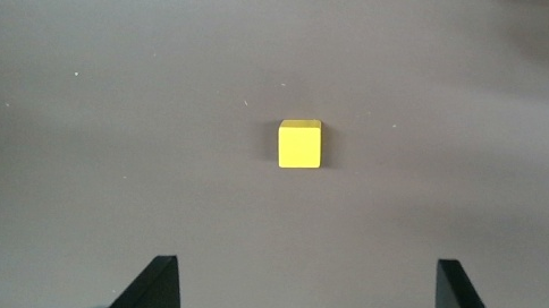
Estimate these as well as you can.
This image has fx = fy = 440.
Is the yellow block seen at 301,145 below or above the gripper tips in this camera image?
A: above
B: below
A
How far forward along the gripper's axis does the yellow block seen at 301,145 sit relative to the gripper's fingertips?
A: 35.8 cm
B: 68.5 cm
A
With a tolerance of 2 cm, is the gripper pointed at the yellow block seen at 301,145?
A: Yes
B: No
B
